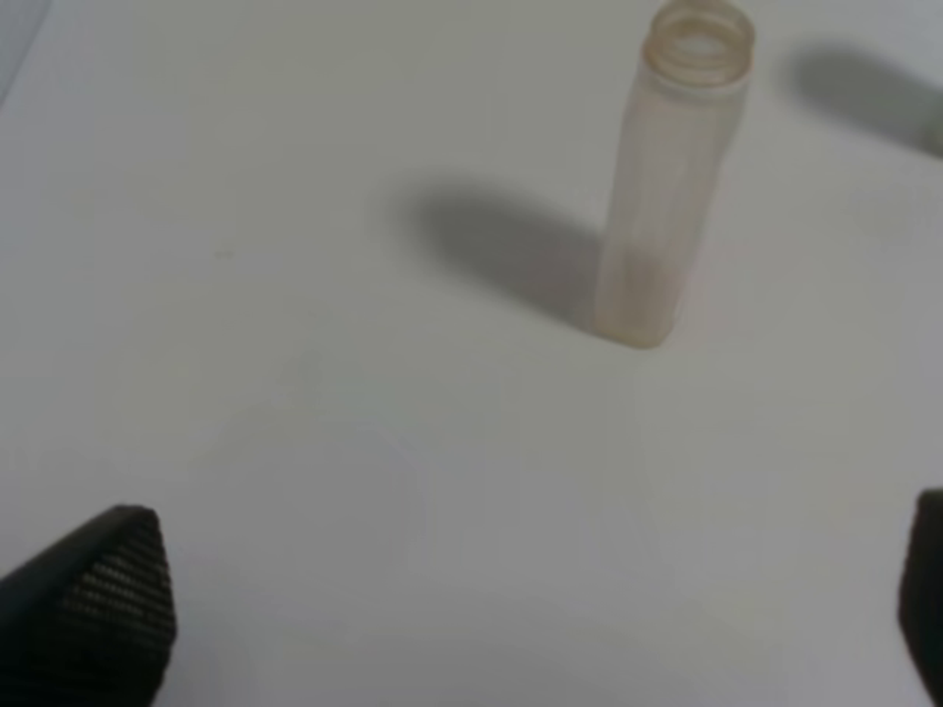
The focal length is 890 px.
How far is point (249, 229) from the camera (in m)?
0.48
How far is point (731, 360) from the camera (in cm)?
42.6
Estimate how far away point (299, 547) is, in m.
0.36
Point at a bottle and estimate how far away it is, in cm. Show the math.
Position in the image: (688, 92)
Endpoints: (618, 157), (713, 183)
Span in the image = sqrt((713 - 618)^2 + (183 - 157)^2) = 98 px
True span: about 3.9 cm
Depth = focal length * true span / span in the image = 890 * 3.9 / 98 = 35.4 cm
